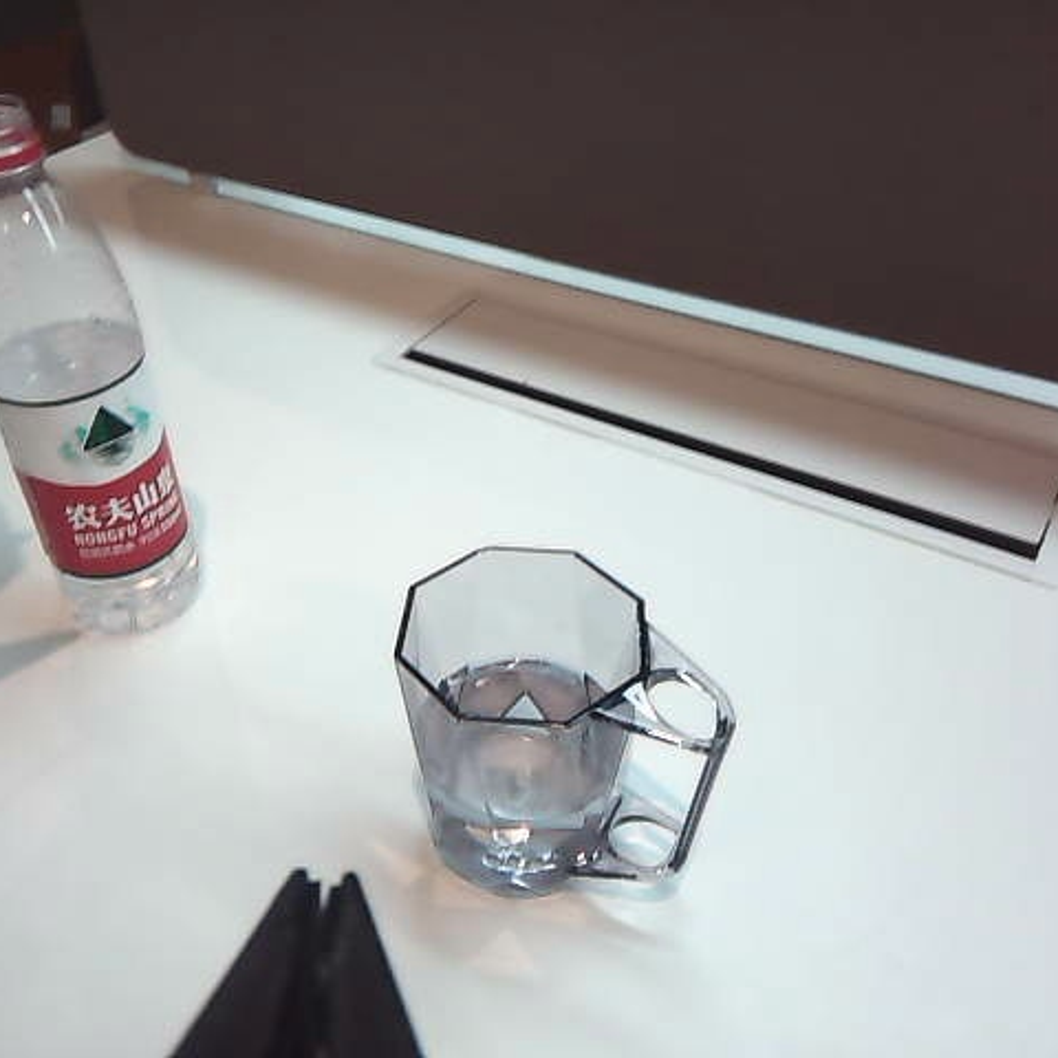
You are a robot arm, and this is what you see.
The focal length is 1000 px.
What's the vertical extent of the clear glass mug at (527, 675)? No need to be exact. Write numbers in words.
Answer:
Ten centimetres
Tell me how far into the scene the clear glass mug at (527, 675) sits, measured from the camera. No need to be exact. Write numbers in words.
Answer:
Thirty-eight centimetres
